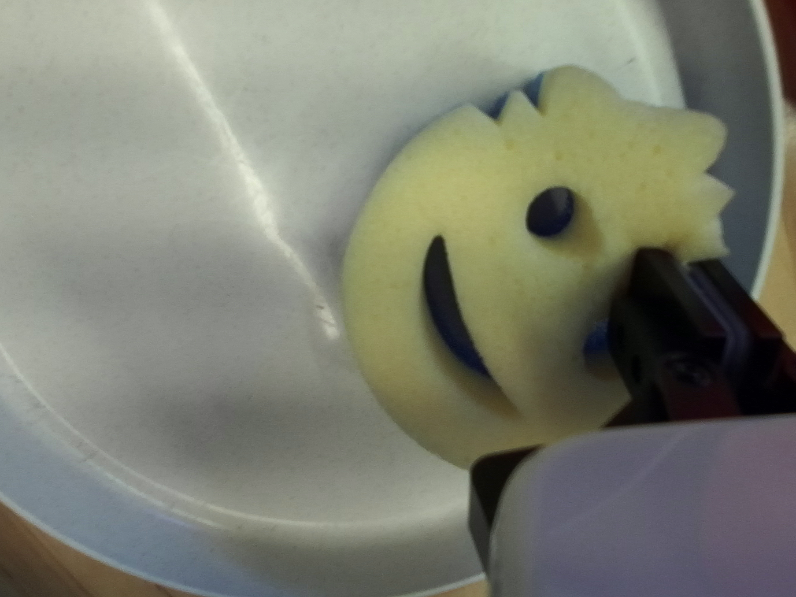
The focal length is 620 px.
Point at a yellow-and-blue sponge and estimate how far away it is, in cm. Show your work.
Location: (496, 249)
Edge pixels: (406, 433), (629, 100)
Size in the image = √((629 − 406)² + (433 − 100)²) = 401 px
Real size ≈ 10.2 cm
Distance from the camera = focal length × real size / size in the image = 620 × 10.2 / 401 = 15.8 cm
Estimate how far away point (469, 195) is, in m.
0.15
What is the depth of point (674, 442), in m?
0.08
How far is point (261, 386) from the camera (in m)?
0.21
